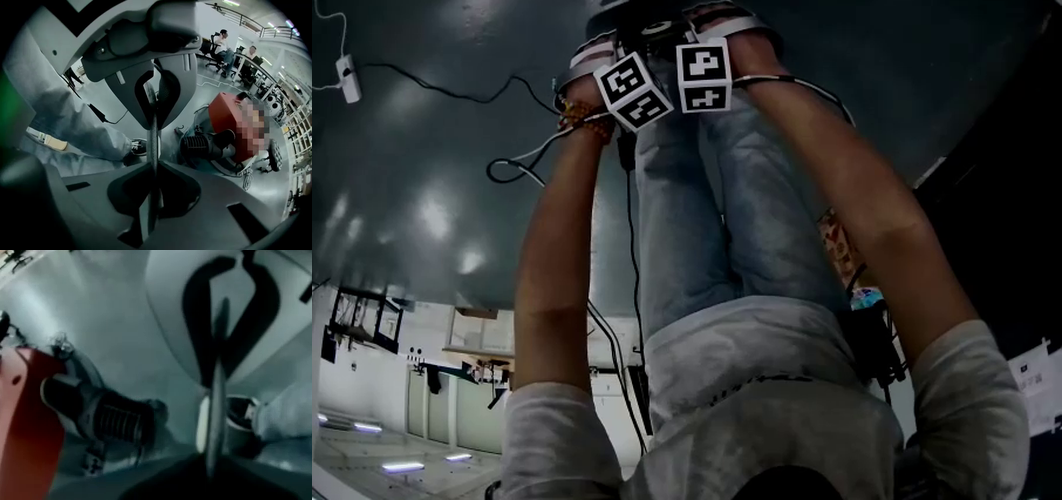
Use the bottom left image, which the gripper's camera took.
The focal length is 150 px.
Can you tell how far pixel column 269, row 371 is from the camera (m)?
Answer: The camera is 0.57 metres from pixel column 269, row 371.
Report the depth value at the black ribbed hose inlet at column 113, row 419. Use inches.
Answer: It's roughly 7 inches from the lens.
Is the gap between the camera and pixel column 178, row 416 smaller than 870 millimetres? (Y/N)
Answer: Y
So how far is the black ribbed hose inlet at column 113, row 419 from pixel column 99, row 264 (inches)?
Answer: Around 72 inches, point to point.
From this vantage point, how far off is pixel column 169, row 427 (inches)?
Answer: Somewhere near 22 inches.
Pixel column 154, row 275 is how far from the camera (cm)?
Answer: Around 8 centimetres.
